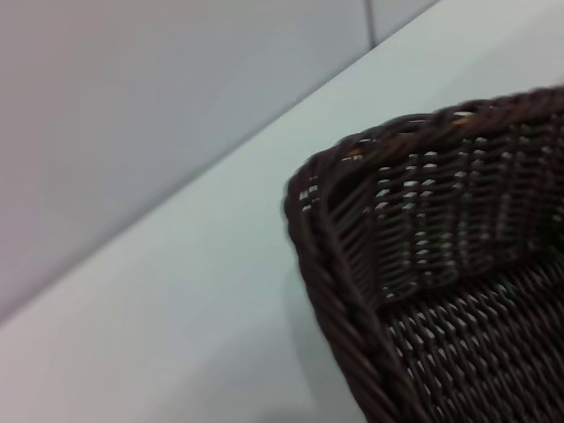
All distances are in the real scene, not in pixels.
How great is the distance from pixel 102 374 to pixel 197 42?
0.223 metres

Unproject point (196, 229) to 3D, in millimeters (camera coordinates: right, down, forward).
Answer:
(-60, 13, 435)

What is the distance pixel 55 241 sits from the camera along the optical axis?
0.430 meters

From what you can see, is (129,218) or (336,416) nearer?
(336,416)

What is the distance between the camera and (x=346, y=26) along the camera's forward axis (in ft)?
1.606

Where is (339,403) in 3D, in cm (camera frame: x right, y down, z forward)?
(3.2, 10.5, 33.5)

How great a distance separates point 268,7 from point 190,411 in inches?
10.76

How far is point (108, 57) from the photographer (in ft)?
1.240

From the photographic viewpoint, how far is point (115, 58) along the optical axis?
0.382 meters

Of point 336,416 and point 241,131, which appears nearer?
point 336,416

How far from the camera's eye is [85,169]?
1.357 feet

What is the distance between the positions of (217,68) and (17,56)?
136 millimetres

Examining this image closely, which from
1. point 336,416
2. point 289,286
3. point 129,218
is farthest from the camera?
point 129,218

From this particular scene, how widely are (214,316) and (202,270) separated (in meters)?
0.038

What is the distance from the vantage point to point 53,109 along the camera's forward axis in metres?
0.374

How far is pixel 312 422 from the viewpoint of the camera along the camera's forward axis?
33.3cm

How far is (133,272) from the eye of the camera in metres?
0.426

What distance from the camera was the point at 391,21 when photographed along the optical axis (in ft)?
1.688

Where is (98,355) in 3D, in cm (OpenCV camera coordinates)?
(-11.7, 9.1, 39.3)

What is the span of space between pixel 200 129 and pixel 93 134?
3.28 inches

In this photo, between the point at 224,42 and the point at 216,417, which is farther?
the point at 224,42

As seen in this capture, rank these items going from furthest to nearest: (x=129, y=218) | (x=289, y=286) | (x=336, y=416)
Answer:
1. (x=129, y=218)
2. (x=289, y=286)
3. (x=336, y=416)

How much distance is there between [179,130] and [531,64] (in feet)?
0.846
